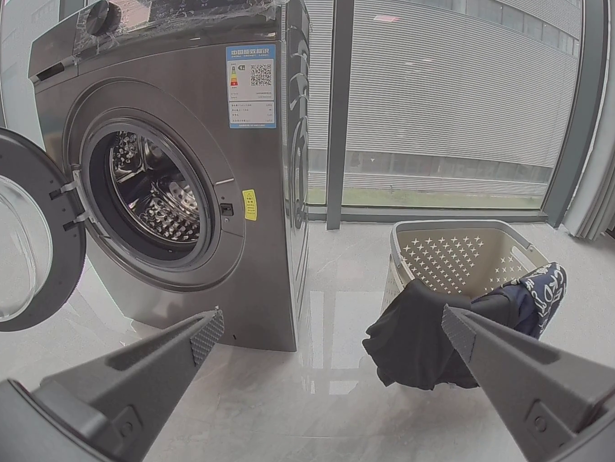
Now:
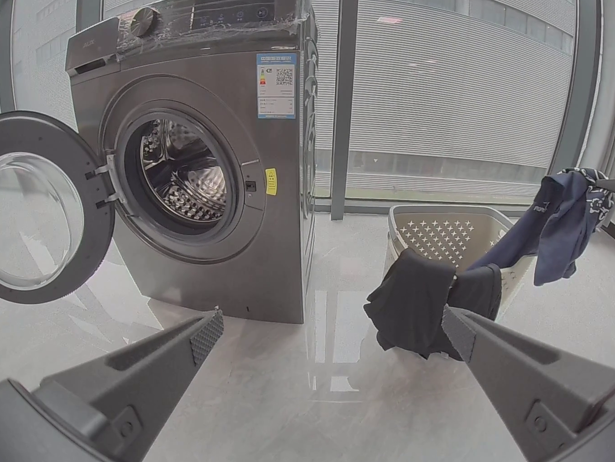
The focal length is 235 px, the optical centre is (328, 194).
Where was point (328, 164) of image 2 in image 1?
[324, 165]
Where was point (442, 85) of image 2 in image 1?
[444, 84]
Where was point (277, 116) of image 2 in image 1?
[253, 125]
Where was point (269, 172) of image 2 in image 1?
[246, 194]
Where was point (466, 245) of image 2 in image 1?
[474, 262]
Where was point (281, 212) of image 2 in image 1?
[263, 237]
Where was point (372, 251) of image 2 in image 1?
[371, 265]
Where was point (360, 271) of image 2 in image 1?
[358, 288]
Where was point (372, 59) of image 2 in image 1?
[368, 58]
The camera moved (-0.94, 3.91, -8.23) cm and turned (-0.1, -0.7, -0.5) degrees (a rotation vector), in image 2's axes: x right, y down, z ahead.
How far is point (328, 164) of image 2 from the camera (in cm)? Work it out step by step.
In image 1: (324, 165)
Lens distortion: small
Corrected for the turn = (324, 165) rotated by (0.1, 0.7, 0.5) degrees = (327, 165)
Shift in x = 327 - 328 = -1 px, too small to triangulate
Depth ≈ 124.3 cm
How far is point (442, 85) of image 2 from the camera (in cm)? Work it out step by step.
In image 1: (444, 84)
Lens distortion: too large to triangulate
Depth ≈ 105.0 cm
